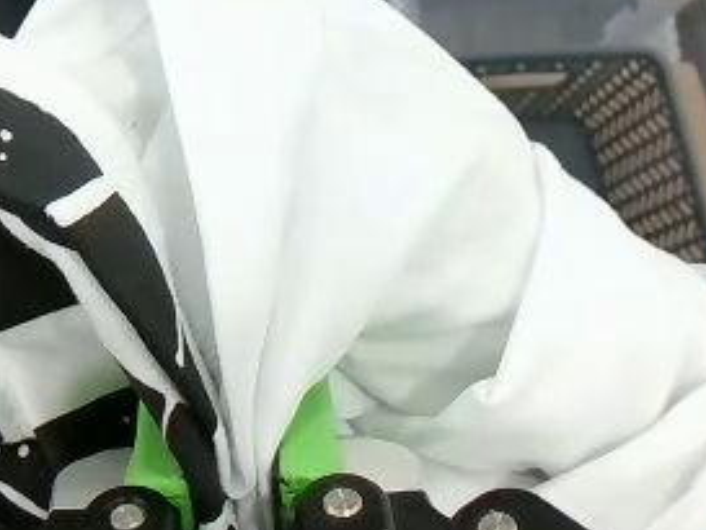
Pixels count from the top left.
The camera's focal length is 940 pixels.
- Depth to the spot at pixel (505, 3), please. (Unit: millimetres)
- 1801 millimetres.
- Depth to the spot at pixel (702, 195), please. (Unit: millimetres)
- 676 millimetres.
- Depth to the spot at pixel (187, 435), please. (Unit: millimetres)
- 117 millimetres.
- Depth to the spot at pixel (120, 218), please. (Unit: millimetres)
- 112 millimetres.
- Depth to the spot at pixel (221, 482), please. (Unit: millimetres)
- 118 millimetres.
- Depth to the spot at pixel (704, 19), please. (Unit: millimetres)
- 2097 millimetres.
